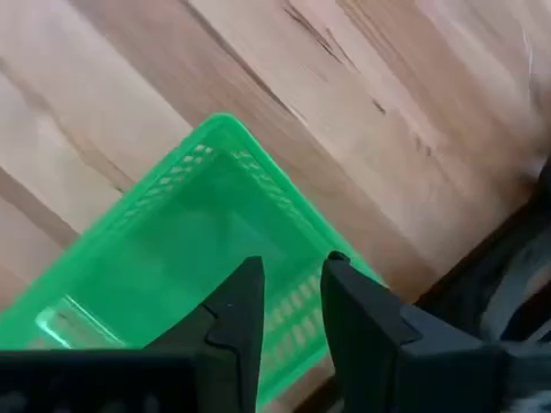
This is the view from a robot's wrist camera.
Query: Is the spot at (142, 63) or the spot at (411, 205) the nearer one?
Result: the spot at (142, 63)
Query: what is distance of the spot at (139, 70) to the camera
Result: 0.194 metres
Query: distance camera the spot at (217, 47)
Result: 0.196 metres
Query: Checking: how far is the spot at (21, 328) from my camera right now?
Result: 0.214 metres
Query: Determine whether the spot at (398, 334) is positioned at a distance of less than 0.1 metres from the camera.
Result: yep
